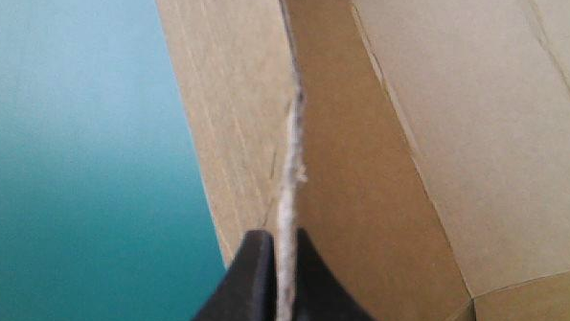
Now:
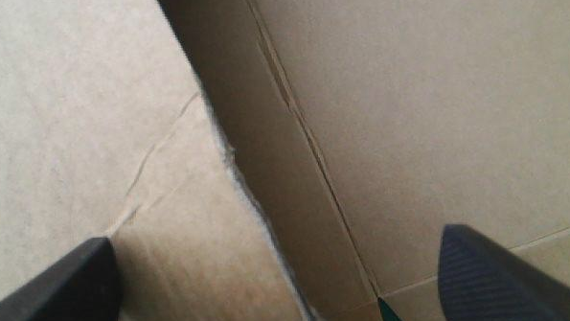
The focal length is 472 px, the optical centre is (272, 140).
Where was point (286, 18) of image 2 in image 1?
out of view
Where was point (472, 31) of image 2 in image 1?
out of view
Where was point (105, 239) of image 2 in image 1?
on the gripper
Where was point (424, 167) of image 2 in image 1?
out of view
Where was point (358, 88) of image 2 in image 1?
out of view
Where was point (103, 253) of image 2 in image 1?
on the gripper
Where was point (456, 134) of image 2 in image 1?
out of view
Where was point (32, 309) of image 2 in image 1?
on the gripper
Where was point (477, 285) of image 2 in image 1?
on the gripper
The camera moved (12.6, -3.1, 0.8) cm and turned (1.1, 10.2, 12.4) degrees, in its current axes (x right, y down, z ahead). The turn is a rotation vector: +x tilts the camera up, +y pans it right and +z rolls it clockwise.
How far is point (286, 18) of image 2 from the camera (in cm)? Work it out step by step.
Match in image 1: out of view, so can't triangulate
Estimated depth ≈ 28.7 cm
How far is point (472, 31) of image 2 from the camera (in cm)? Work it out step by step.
Match in image 1: out of view, so can't triangulate
Estimated depth ≈ 27.0 cm
